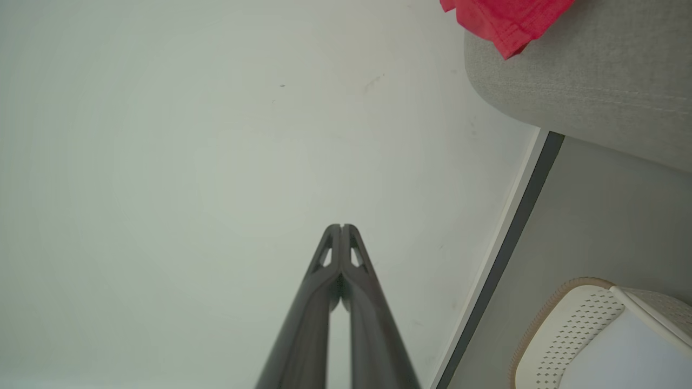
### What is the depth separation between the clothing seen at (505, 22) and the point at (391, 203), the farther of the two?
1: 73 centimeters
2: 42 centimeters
2

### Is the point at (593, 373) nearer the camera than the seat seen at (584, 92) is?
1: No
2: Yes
1

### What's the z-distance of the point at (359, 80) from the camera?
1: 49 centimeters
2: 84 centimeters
1

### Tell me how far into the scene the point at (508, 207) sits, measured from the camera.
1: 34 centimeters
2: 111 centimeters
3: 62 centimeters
3

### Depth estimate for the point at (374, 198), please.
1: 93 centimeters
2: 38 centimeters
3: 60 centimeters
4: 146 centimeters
3

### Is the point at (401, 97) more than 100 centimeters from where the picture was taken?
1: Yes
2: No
2

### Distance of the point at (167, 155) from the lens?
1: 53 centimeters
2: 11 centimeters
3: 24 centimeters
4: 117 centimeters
1

